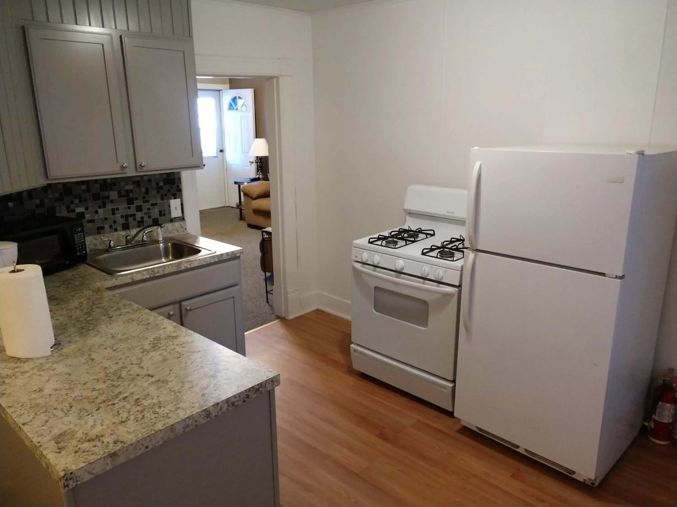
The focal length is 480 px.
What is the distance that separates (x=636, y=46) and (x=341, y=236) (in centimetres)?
237

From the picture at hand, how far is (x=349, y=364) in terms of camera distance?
3.44 meters

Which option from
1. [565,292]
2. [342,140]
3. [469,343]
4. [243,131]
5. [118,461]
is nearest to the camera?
[118,461]

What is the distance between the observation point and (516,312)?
2.29 m

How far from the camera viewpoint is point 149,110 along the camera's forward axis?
268 cm

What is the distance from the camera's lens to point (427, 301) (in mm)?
2729

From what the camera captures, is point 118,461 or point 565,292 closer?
point 118,461

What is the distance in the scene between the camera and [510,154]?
219 cm

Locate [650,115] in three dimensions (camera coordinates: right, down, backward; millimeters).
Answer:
(1534, -681, -2381)

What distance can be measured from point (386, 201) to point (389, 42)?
3.66 feet

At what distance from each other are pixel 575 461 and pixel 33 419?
7.17 ft

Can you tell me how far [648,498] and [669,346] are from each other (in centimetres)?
77

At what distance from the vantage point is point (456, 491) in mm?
2258

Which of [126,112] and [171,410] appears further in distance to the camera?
[126,112]

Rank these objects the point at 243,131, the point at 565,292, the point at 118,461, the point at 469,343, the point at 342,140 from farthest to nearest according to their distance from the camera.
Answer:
the point at 243,131
the point at 342,140
the point at 469,343
the point at 565,292
the point at 118,461

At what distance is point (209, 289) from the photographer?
9.29 feet

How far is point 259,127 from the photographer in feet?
27.5

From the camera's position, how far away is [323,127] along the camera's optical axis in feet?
13.0

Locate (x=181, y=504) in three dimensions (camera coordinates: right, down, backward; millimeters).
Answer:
(-436, 699, -1344)

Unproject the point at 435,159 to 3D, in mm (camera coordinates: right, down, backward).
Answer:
(660, -640, -3301)

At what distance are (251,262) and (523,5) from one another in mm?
3943

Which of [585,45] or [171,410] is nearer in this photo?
[171,410]

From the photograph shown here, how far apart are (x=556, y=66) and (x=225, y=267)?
2190 millimetres
